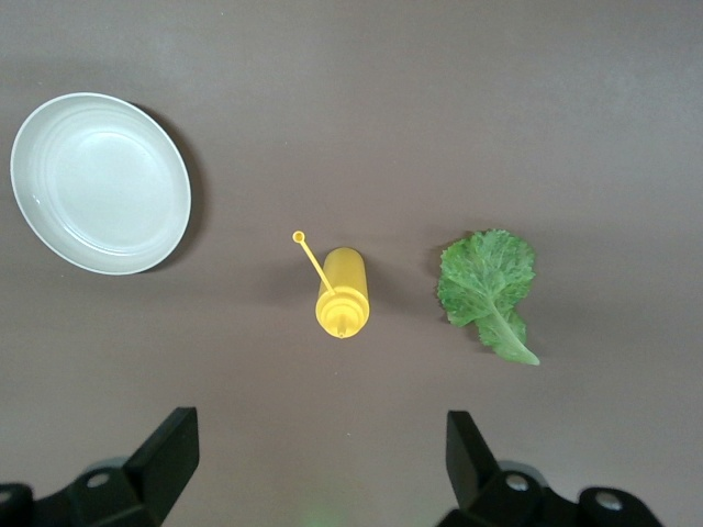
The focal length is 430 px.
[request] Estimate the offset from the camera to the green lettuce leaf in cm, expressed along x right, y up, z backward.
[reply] (15.3, -1.1, -48.9)
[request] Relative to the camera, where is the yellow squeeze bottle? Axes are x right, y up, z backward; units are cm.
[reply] (-0.9, -3.8, -36.3)
